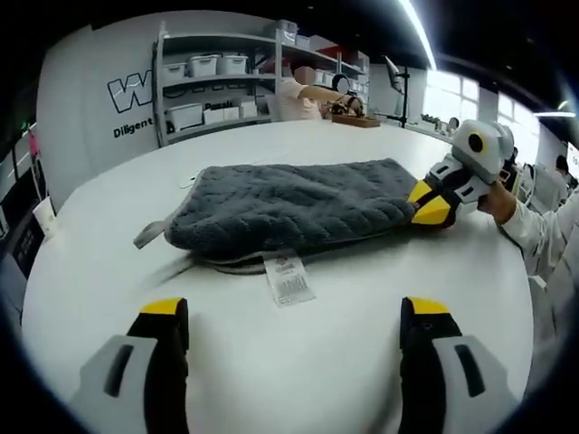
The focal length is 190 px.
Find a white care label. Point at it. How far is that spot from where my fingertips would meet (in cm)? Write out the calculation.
Where the fingertips would meet: at (289, 291), depth ≈ 12.4 cm
White care label: at (288, 278), depth ≈ 15.3 cm
Ahead = object depth - fingertip depth = 15.3 - 12.4 = 2.9 cm
Right of the fingertips ≈ -0.1 cm
Down from the fingertips ≈ 0.1 cm
Total distance = √(ahead² + right² + down²) = √(2.9² + (-0.1)² + 0.1²) = 2.9 cm
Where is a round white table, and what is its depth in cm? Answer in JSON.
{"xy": [362, 298], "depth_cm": 13.4}
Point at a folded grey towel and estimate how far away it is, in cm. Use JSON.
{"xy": [294, 203], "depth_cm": 19.4}
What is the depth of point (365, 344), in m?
0.102
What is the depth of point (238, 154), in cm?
48.1
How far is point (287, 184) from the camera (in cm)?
20.8
